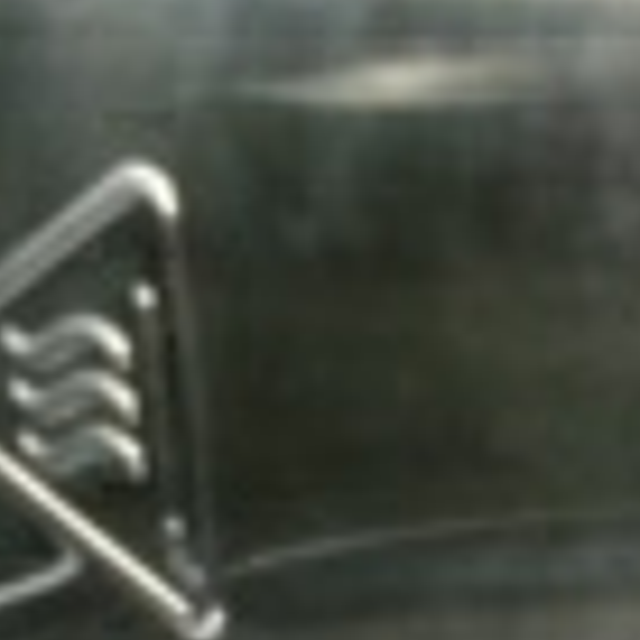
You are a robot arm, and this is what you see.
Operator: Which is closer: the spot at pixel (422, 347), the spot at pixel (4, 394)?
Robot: The spot at pixel (422, 347), it seems.
